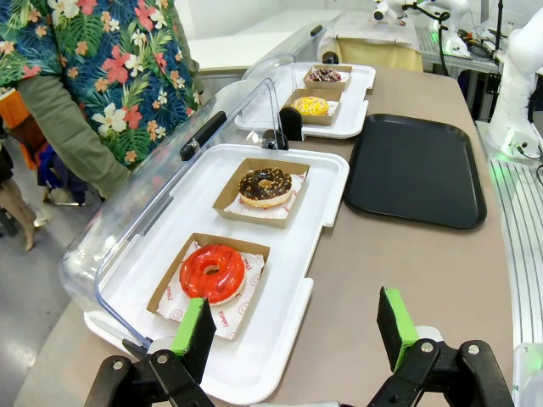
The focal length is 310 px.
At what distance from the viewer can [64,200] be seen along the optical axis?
6.983 feet

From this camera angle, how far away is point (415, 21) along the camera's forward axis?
218.4 centimetres

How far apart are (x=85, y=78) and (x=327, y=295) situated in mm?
585

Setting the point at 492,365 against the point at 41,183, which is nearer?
the point at 492,365

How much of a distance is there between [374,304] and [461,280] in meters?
0.14

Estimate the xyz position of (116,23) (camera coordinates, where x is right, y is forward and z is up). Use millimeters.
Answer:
(-325, 468, 396)

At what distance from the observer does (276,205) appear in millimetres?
519

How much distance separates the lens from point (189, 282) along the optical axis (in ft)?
1.29

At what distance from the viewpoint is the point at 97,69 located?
1.569 feet

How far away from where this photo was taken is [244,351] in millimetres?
356

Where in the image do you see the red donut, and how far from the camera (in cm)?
(212, 272), 41.7 cm

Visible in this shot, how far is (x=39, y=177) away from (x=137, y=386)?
2.85 metres

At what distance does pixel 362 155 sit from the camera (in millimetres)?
603

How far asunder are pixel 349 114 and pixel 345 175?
271mm

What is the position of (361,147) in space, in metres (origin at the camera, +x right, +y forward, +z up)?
(0.179, 0.622, 0.152)

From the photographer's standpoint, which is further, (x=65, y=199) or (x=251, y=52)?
(x=65, y=199)

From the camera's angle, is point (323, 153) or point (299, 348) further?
point (323, 153)

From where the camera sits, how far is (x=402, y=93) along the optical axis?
0.80 metres
